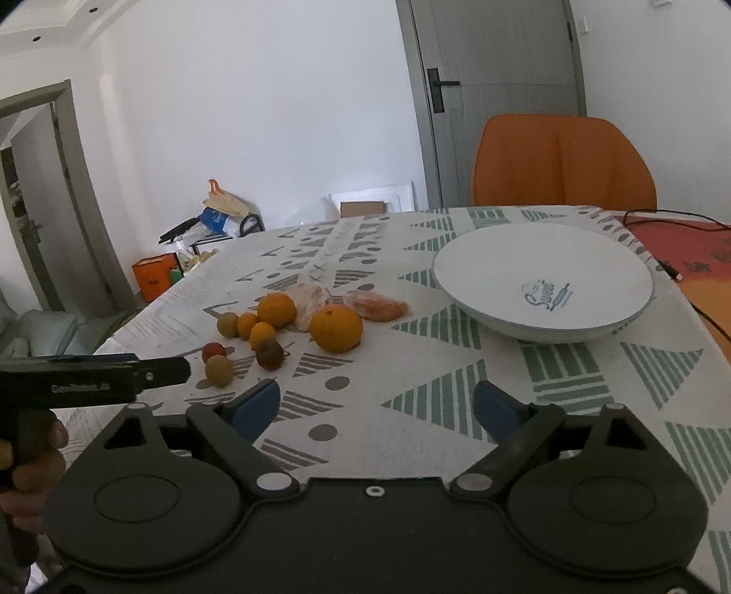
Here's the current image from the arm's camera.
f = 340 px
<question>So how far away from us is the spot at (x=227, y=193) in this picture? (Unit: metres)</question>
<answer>1.923 metres</answer>
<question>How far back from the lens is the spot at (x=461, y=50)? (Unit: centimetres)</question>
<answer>130.7 centimetres</answer>
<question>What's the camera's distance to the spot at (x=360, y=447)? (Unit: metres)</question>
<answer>0.200 metres</answer>
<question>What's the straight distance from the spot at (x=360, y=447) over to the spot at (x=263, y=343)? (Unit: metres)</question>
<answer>0.130 metres</answer>
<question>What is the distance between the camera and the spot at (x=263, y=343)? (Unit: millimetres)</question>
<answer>280 millimetres</answer>
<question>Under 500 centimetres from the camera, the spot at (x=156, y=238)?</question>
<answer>yes</answer>
